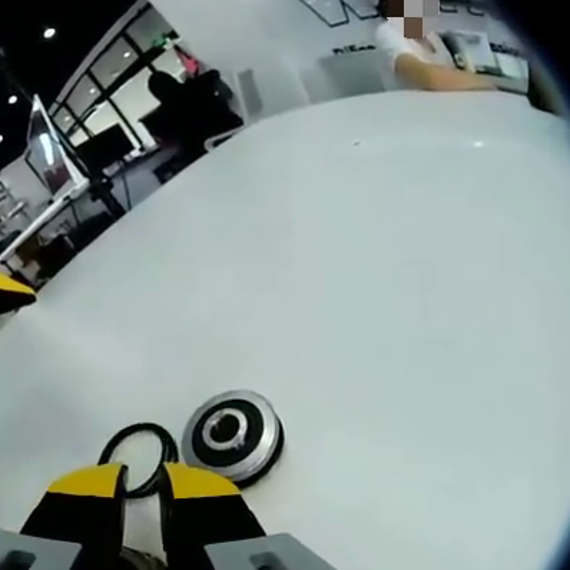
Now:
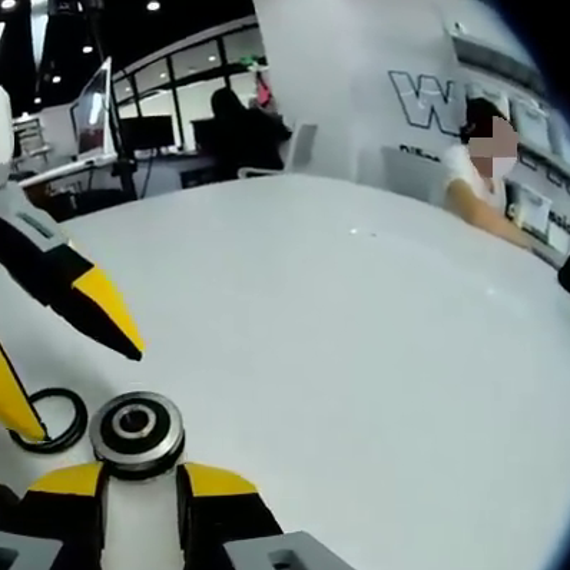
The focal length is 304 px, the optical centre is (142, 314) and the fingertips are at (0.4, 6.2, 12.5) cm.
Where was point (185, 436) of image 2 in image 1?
[281, 425]
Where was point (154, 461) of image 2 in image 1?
[263, 462]
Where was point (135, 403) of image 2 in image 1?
[219, 408]
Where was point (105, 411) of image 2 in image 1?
[191, 429]
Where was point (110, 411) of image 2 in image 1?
[197, 427]
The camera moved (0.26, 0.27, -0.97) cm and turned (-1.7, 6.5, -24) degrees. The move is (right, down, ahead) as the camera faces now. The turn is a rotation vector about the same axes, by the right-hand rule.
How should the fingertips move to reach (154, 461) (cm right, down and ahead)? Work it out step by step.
In image 1: (263, 462)
Lens distortion: too large to triangulate
Depth by eye ≈ 11.4 cm
Right of the camera ≈ 0.5 cm
Down from the camera ≈ 6.0 cm
From the fingertips = (right, down, depth) − fingertips = (0.5, 6.0, 11.4) − (0.4, 6.2, 12.5) = (0.1, -0.2, -1.1) cm
Between the fingers? yes
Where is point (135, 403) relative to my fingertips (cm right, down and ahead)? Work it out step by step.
In image 1: (219, 408)
Lens distortion: too large to triangulate
Depth by eye ≈ 13.8 cm
Right of the camera = (x − centre x) × depth ÷ focal length = (135 − 142) × 13.8 ÷ 304 = -0.3 cm
Down from the camera = (y − centre y) × depth ÷ focal length = (403 − 314) × 13.8 ÷ 304 = 4.0 cm
From the fingertips = (right, down, depth) − fingertips = (-0.3, 4.0, 13.8) − (0.4, 6.2, 12.5) = (-0.7, -2.2, 1.3) cm
Between the fingers? no
